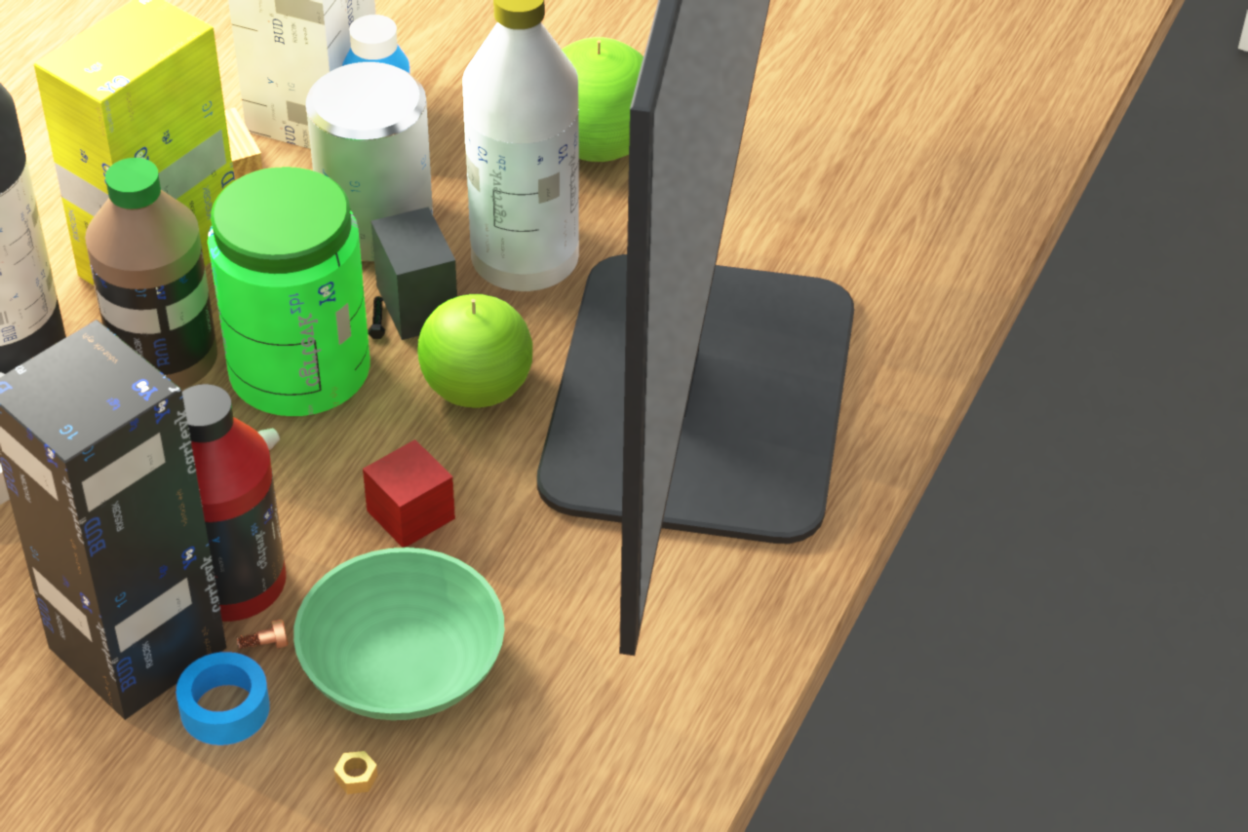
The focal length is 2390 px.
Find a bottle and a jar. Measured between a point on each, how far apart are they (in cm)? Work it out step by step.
Bottle: pixel (522, 152), depth ≈ 143.5 cm
Jar: pixel (290, 290), depth ≈ 135.8 cm
Difference across the image ≈ 15.5 cm
Depth difference = 143.5 - 135.8 = 7.7 cm
Distance = sqrt(difference across the image^2 + depth difference^2) = sqrt(15.5^2 + 7.7^2) = 17.3 cm
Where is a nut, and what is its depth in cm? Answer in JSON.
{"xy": [356, 763], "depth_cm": 126.2}
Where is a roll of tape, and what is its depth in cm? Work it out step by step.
Pixel: (233, 719)
Edges: (215, 653), (230, 743)
Apparent size = sqrt((230 - 215)^2 + (743 - 653)^2) = 91 px
True size ≈ 5.1 cm
Depth = focal length * true size / apparent size = 2390 * 5.1 / 91 = 133.9 cm
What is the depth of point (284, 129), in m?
1.606
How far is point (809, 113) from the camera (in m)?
1.644
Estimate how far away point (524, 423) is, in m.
1.439
